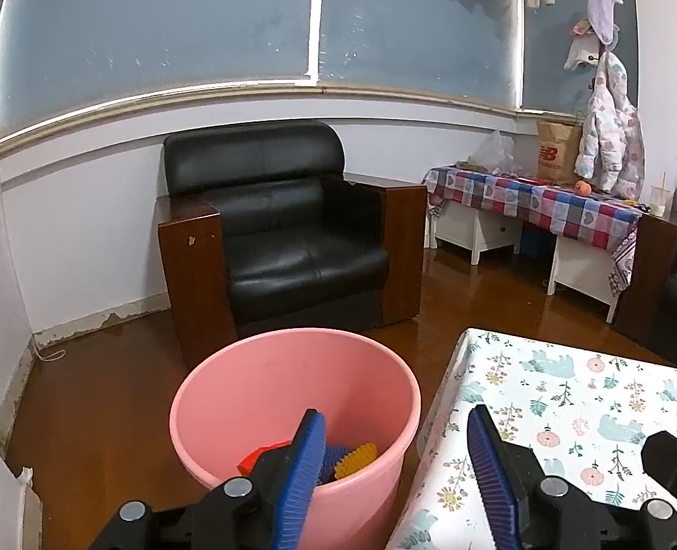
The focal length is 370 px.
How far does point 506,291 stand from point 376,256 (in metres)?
0.840

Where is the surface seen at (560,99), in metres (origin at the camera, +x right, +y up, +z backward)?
(1.408, 1.241, -1.977)

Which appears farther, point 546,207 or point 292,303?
point 546,207

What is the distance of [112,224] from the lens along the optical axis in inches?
56.86

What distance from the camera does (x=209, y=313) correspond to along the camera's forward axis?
104.4 cm

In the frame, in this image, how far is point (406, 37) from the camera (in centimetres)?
176.9

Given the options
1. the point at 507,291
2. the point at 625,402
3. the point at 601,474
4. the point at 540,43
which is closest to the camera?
the point at 601,474

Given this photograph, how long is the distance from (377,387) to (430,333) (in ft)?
3.482

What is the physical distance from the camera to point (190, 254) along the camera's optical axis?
3.168ft

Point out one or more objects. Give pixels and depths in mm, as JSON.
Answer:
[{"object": "checked-cloth side table", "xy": [540, 200], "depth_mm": 1539}, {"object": "black armchair", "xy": [292, 231], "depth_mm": 1456}, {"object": "pink bucket", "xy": [249, 382], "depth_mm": 394}]

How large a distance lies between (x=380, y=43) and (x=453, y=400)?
6.430 feet

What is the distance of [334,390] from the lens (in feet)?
1.359

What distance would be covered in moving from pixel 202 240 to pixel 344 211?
0.644 metres

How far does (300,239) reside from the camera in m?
1.355

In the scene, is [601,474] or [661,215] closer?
[601,474]

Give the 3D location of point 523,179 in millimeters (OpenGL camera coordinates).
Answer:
(916, 511, -1691)

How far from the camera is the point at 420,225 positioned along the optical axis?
1.306 meters

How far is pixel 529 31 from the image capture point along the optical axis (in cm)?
200.4
